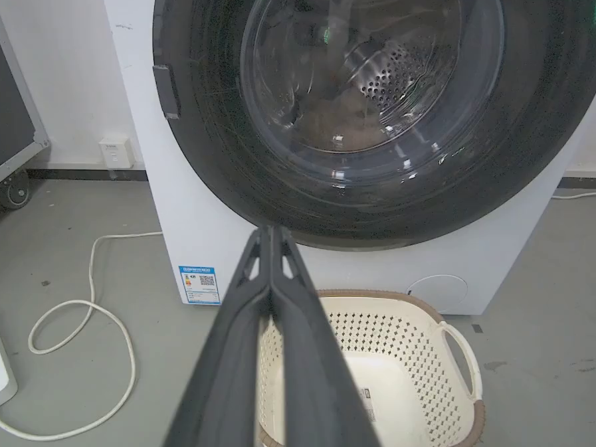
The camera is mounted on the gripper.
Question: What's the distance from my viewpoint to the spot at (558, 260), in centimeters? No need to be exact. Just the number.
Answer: 86

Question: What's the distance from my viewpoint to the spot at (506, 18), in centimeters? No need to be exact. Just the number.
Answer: 35

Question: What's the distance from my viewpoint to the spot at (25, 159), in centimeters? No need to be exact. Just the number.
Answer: 96

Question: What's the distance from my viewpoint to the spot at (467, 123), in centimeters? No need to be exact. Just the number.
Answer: 43

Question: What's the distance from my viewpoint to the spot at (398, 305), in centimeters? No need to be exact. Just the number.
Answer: 56

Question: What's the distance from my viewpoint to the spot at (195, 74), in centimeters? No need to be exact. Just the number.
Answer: 37

